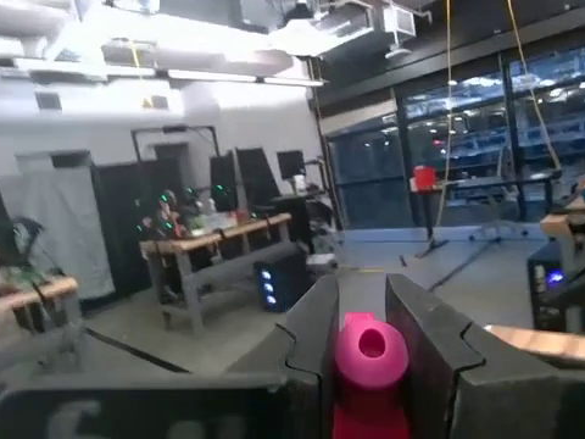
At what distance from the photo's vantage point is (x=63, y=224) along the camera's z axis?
4.107m

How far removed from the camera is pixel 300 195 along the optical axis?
13.668 feet

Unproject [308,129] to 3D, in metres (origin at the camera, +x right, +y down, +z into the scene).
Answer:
(0.238, -1.231, 5.448)

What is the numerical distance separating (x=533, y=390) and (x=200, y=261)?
387.7 centimetres

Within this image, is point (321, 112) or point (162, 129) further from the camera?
point (321, 112)

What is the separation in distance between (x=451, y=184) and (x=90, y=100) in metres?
3.874

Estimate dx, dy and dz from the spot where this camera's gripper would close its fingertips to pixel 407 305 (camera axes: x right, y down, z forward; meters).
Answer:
(0.005, -0.002, -0.025)

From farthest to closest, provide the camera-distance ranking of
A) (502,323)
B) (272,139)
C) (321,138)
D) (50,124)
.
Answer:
(321,138)
(272,139)
(50,124)
(502,323)

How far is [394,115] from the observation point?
5.060m

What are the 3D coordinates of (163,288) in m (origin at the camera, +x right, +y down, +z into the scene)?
(-1.228, 0.665, 3.919)

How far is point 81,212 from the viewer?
4191 mm

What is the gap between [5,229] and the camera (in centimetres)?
298.3

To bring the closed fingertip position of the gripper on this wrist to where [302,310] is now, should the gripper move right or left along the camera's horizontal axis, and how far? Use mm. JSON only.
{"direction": "left", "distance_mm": 18}

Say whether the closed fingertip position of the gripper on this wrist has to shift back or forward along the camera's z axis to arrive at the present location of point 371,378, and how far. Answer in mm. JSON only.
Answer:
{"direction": "back", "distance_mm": 29}

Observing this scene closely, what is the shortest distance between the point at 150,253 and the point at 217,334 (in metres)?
1.007

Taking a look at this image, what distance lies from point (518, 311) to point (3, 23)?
173.61 inches

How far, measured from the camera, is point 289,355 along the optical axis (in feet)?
0.208

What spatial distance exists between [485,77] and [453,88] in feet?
1.203

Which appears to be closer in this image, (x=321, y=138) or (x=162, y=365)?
(x=162, y=365)

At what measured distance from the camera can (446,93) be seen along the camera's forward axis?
14.913ft

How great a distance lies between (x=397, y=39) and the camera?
175.24 inches

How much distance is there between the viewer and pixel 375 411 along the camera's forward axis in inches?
3.22

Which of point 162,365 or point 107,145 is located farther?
point 107,145

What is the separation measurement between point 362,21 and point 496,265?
2.863 m

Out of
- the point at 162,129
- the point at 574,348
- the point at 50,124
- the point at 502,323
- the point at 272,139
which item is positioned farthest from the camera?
the point at 272,139

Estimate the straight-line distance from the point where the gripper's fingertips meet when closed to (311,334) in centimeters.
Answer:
4.1

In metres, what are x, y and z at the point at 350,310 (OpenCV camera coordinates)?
(0.503, 0.781, 3.362)
